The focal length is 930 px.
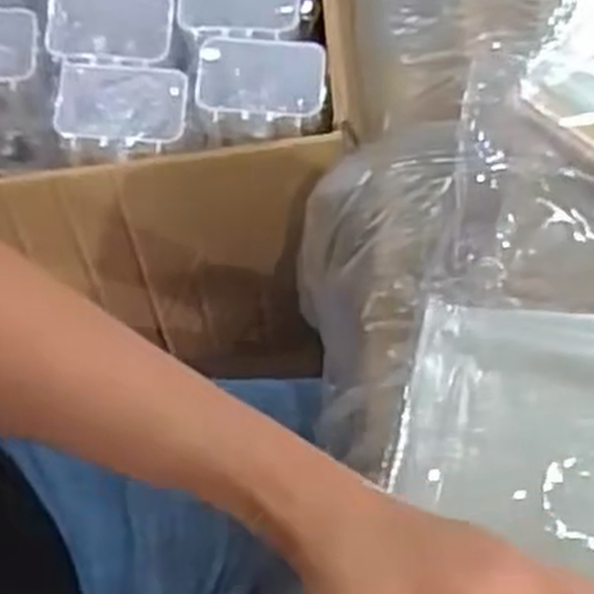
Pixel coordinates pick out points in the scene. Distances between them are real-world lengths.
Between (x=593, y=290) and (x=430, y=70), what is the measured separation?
0.203 meters

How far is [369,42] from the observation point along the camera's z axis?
687 millimetres

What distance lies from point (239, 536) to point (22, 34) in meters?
0.425

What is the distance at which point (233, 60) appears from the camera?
28.92 inches

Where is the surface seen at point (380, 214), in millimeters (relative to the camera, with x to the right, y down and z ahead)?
(52, -48, 578)

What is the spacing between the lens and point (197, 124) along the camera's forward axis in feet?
2.303

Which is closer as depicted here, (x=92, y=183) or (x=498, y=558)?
(x=498, y=558)

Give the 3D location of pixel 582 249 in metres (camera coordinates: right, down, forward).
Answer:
(0.170, -0.028, 0.554)

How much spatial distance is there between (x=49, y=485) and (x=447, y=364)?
229 millimetres

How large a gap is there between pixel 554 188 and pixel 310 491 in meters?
0.320

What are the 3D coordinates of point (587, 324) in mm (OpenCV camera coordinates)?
(168, 16, 529)

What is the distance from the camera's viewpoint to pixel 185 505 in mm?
543

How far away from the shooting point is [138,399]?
32.7 centimetres

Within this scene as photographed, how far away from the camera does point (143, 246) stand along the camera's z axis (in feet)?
2.335

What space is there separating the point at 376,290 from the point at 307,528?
0.856 ft

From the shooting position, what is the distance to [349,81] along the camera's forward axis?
0.706 m

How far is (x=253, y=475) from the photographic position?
317 mm

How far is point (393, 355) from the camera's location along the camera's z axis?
0.561 metres

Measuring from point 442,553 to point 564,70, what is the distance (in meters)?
0.381
